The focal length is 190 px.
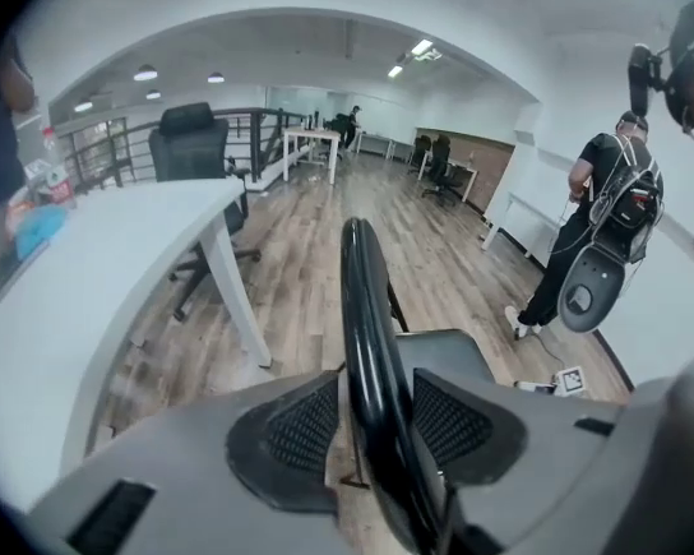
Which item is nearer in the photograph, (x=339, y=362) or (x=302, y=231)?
(x=339, y=362)

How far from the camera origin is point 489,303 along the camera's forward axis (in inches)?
51.64

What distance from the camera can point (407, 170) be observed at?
529.0 centimetres

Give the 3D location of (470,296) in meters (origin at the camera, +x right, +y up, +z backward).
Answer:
(0.984, -0.158, -1.349)

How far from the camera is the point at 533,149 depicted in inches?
69.26

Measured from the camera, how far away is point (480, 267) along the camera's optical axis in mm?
1709

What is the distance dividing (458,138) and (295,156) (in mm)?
3996

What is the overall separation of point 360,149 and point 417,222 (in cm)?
559.5

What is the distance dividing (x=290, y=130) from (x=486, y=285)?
3.316 m

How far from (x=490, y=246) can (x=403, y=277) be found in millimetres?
1691

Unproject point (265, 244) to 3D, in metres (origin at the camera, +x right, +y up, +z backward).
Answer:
(-0.671, 0.271, -1.541)

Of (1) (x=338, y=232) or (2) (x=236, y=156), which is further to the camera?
(2) (x=236, y=156)

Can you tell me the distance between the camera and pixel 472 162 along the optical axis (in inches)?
129.72

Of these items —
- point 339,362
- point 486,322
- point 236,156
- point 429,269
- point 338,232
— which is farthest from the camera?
point 236,156

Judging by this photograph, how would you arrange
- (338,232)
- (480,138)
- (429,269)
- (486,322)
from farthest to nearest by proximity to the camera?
1. (480,138)
2. (338,232)
3. (429,269)
4. (486,322)

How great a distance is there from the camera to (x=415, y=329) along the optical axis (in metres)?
1.076

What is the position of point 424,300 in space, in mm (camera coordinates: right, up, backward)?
(537, -163, -1267)

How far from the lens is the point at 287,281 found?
126.2 centimetres

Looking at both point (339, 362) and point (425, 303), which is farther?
point (425, 303)

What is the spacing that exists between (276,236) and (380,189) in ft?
7.518

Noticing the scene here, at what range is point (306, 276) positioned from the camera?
4.338ft

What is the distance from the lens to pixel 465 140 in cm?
344.6

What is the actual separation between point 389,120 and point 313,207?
19.868 ft
